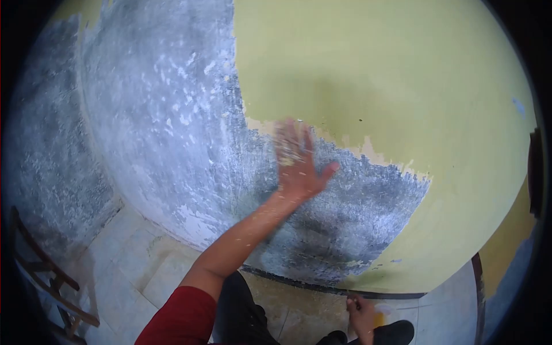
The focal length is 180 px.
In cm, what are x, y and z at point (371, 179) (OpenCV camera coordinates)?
(20.8, 1.4, 33.0)

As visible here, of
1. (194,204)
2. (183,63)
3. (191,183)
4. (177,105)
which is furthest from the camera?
(194,204)

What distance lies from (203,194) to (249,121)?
0.330m

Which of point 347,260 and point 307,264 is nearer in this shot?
point 347,260

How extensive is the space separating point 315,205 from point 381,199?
16.2cm

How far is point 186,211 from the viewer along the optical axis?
0.673 m

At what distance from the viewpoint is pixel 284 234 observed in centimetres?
53.0

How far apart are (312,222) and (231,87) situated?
1.267 ft

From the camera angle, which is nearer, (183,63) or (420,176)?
(420,176)

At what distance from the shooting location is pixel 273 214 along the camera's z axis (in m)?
0.344

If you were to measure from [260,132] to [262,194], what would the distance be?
17.2cm

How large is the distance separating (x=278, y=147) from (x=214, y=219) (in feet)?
1.405

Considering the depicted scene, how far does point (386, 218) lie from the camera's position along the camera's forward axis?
36.7cm

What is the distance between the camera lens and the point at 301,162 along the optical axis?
0.336 metres

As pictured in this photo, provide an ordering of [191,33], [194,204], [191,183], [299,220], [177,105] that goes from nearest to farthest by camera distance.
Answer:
[191,33]
[177,105]
[299,220]
[191,183]
[194,204]

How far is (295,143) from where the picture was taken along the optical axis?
0.339 meters

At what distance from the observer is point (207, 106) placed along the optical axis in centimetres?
36.0

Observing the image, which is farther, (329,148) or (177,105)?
(177,105)

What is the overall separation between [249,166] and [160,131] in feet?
1.044

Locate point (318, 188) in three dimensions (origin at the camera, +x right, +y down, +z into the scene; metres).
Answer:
(0.091, 0.030, 0.341)

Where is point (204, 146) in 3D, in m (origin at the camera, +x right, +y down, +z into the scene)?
(-0.176, -0.070, 0.431)

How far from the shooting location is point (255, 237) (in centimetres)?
33.6

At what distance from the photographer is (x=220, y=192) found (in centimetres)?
51.5
